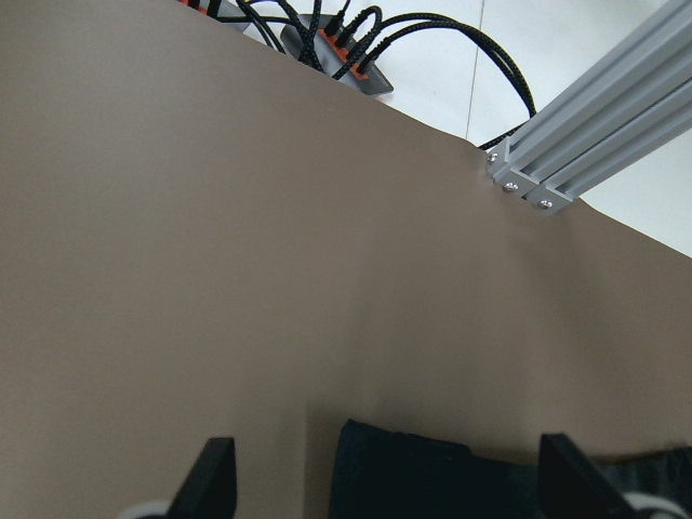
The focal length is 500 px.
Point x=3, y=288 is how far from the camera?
241 mm.
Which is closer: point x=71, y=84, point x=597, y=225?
Closer: point x=71, y=84
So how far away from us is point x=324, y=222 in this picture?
It's roughly 337 mm from the lens.
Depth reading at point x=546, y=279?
Maybe 402 mm.
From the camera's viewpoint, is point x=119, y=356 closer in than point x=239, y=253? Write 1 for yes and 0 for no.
1
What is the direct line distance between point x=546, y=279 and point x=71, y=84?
Roughly 360 mm.
